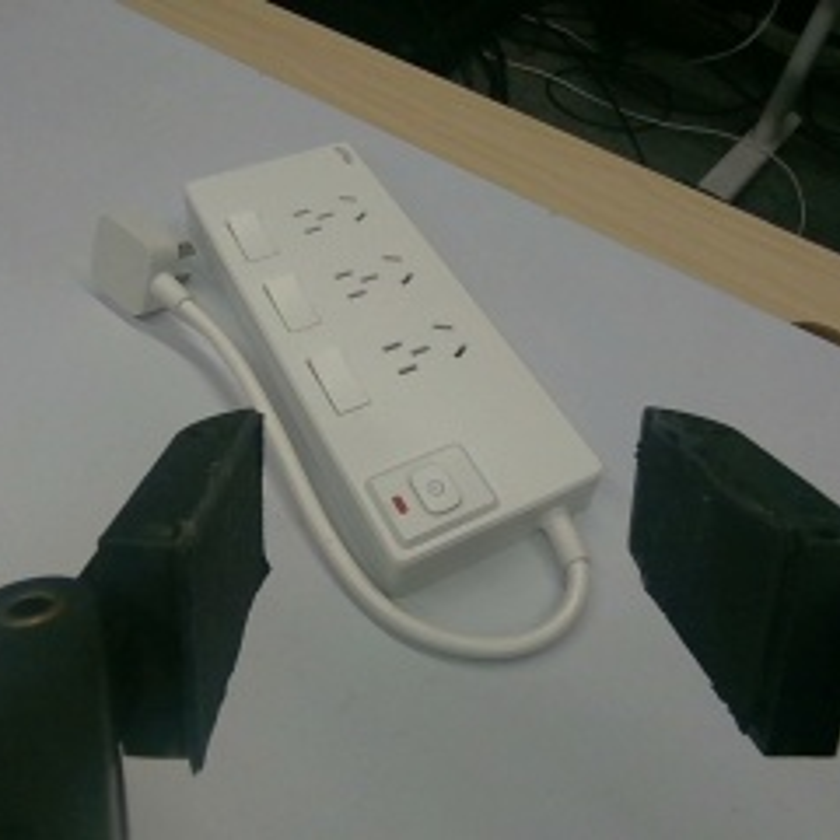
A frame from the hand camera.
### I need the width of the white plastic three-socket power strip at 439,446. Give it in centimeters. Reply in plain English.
A grasp on the white plastic three-socket power strip at 439,446 requires a jaw opening of about 9 centimeters.

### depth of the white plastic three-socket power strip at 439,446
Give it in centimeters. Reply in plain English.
Along the camera's viewing axis, the white plastic three-socket power strip at 439,446 is 27 centimeters out.

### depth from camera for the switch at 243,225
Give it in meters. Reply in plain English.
The distance between the lens and the switch at 243,225 is 0.33 meters.

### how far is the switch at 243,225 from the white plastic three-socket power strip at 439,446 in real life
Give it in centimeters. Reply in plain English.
The actual distance between the white plastic three-socket power strip at 439,446 and the switch at 243,225 is close to 14 centimeters.

